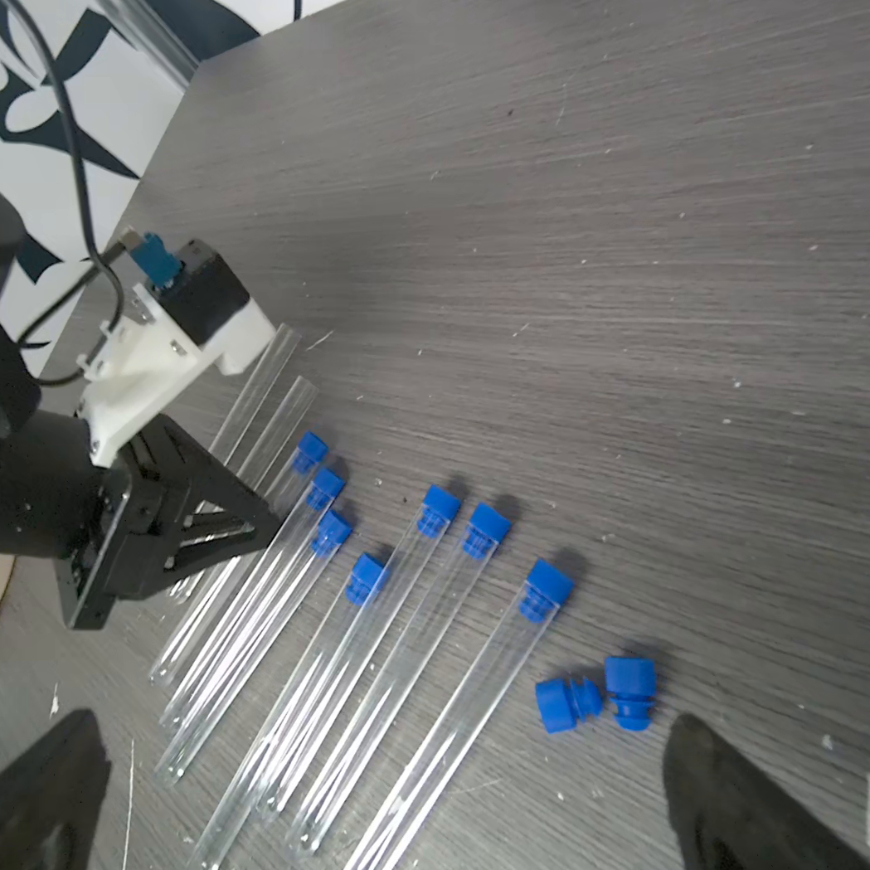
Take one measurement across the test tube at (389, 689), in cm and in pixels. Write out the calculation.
True span ≈ 16.7 cm
Opposite edges: (292, 851), (496, 511)
Span in pixels = sqrt((496 - 292)^2 + (851 - 511)^2) = 397 px
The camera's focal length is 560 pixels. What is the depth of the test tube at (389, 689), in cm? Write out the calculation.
Distance from the camera = focal length * true span / span in pixels = 560 * 16.7 / 397 = 23.6 cm
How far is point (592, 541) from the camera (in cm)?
22.1
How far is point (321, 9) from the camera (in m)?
0.592
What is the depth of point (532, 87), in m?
0.347
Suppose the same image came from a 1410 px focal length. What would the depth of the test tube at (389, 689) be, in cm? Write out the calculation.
Distance from the camera = focal length * true span / span in pixels = 1410 * 16.7 / 397 = 59.3 cm
